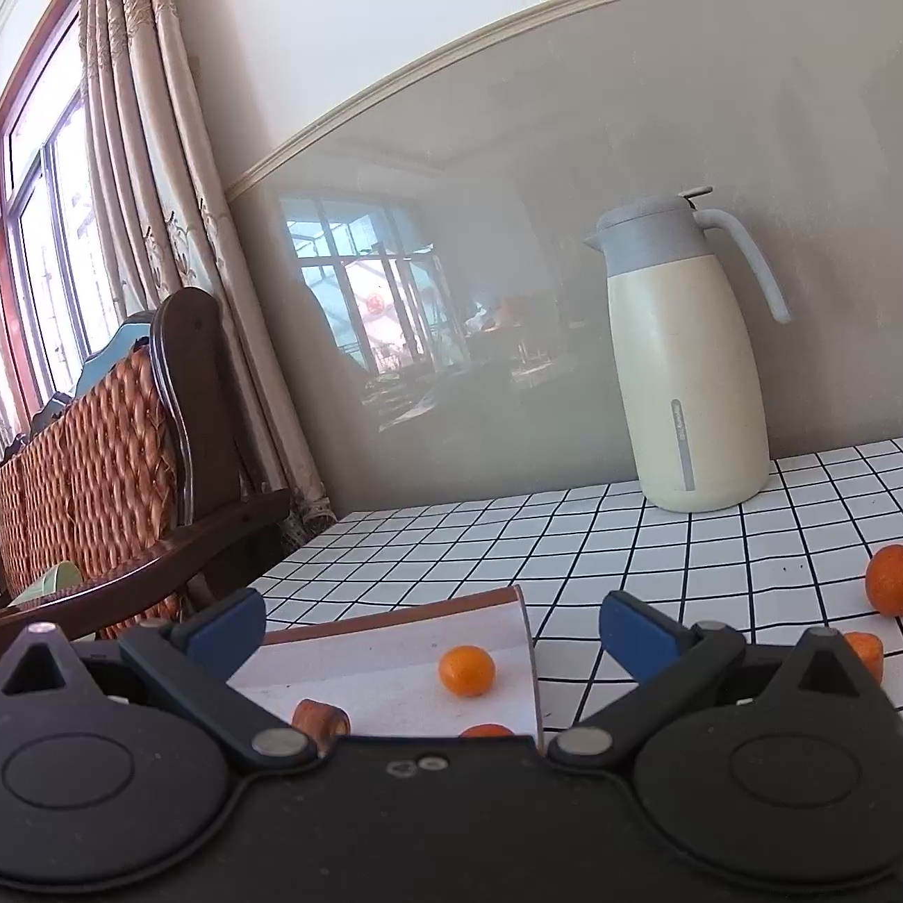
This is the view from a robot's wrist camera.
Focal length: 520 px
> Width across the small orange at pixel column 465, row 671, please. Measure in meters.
0.033 m.
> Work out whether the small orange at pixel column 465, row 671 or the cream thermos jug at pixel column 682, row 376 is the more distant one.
The cream thermos jug.
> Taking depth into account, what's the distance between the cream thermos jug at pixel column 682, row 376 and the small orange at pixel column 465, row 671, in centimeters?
28.5 cm.
